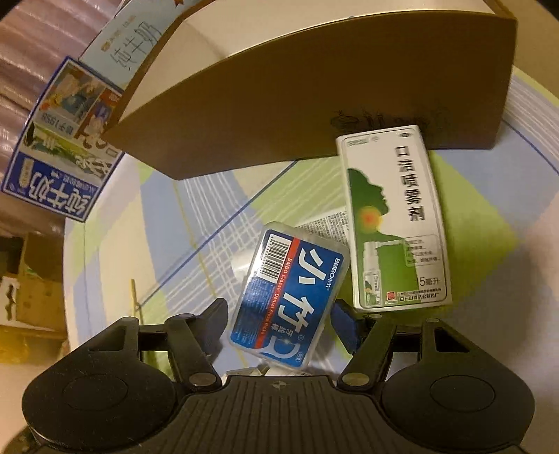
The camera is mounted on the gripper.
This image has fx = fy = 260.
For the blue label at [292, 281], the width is 0.045 meters.
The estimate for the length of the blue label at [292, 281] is 0.070 meters.
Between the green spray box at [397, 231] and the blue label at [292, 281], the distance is 0.064 meters.
